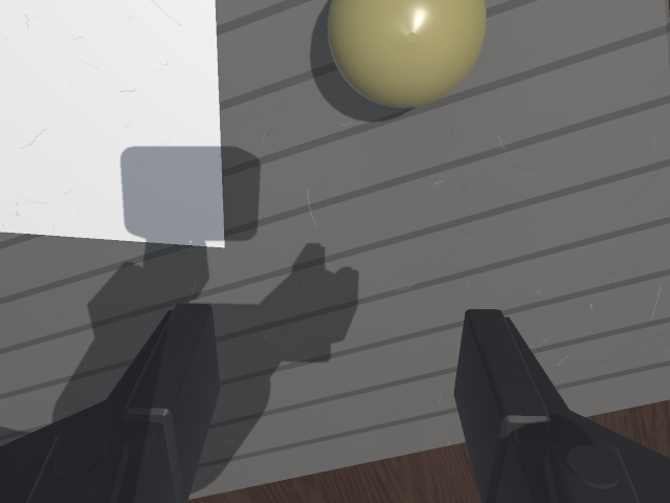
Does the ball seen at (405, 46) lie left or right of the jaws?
right

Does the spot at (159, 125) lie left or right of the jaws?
left

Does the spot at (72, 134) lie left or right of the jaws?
left

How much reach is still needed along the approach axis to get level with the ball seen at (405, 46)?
approx. 7.7 cm

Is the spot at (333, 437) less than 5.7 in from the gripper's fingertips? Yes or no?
no

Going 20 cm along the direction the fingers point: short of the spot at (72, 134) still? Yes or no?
no

